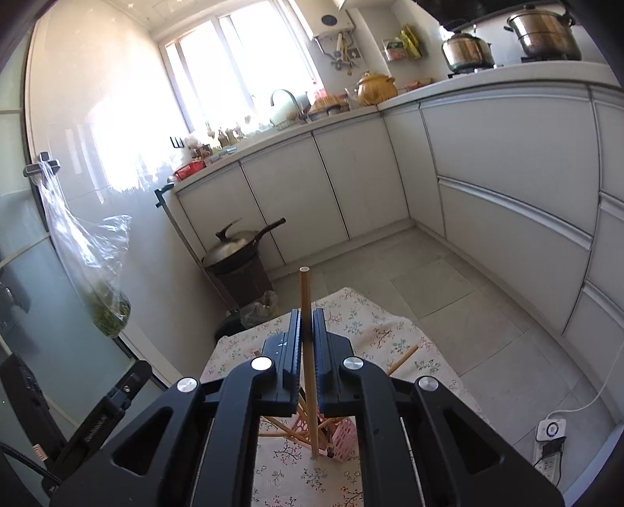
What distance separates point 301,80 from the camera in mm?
1447

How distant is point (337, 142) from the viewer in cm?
114.1

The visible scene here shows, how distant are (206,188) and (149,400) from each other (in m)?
1.044

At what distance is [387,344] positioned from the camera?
1.586 ft

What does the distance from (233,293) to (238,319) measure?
0.154 m

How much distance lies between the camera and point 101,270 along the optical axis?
0.324 m

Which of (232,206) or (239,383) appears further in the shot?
(232,206)

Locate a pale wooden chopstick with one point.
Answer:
[305, 304]

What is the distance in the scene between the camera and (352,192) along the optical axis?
127.0 cm

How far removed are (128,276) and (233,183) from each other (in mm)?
732

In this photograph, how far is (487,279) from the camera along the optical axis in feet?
2.654

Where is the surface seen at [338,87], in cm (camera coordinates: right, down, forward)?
(22.6, -125.7, 143.5)

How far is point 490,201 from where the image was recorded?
1.970 feet

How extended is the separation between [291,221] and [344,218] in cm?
29.7

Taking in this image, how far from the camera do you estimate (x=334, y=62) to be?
1.335 m

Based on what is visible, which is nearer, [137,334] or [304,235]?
[137,334]

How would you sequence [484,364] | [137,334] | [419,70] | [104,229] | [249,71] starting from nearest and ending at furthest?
[104,229] < [137,334] < [484,364] < [419,70] < [249,71]

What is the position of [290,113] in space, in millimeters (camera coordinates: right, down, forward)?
(-116, -950, 1379)
